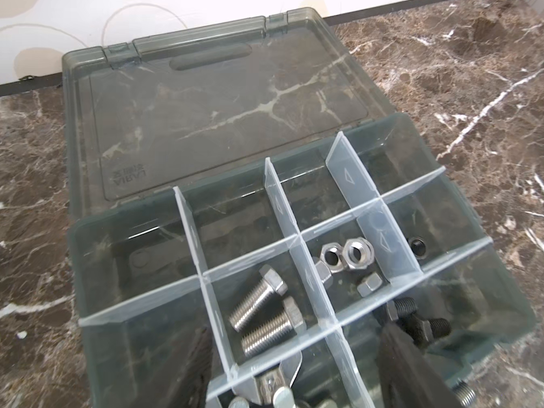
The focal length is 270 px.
Does the organiser box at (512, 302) lie on the left-hand or right-hand side of the gripper?
Right
If the hand keeps moving straight where it points, how far until the fingertips are level with the organiser box? A rough figure will do.
94 millimetres
